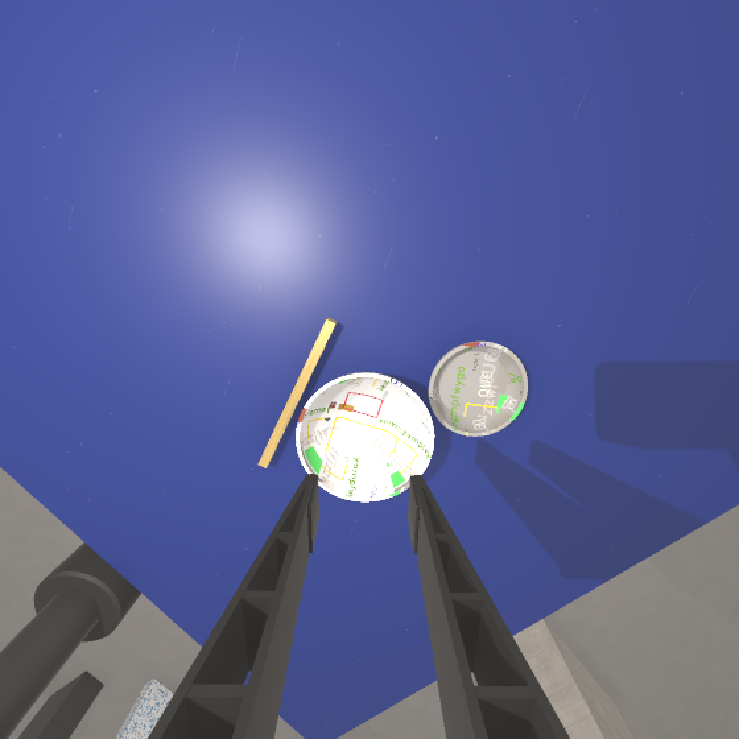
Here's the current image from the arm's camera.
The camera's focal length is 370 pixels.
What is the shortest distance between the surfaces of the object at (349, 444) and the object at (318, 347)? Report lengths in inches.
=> ~0.7 inches.
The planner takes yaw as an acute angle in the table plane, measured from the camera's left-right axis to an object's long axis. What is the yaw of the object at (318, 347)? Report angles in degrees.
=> ~63 degrees.
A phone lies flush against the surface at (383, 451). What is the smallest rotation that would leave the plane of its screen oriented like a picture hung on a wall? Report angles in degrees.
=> ~45 degrees.
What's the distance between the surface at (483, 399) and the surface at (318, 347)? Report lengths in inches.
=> ~6.3 inches.
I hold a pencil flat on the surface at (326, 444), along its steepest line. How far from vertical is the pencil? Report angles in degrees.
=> ~40 degrees.
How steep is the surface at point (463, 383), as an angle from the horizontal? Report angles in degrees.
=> ~0 degrees.
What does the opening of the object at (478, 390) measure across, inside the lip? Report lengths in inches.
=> ~3.2 inches.
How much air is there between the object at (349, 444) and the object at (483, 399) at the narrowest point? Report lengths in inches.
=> ~0.5 inches.
